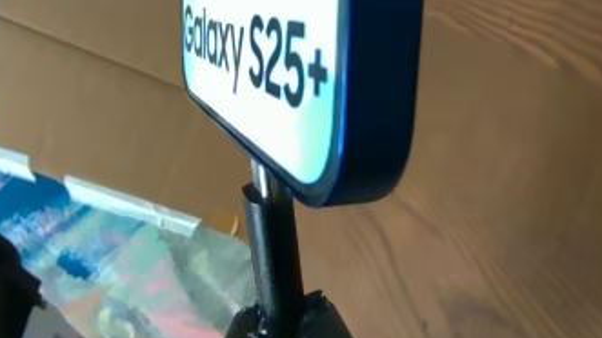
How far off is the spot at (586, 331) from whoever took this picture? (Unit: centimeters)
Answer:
It's 39.5 centimeters away.
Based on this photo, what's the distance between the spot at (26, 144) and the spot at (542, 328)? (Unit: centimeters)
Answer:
Around 76.4 centimeters.
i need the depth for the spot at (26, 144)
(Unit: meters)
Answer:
0.886 meters.
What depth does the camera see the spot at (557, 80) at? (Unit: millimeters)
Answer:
Looks like 493 millimeters.
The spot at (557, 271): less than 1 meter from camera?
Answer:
yes
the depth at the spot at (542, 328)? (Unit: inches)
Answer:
Approximately 16.8 inches.
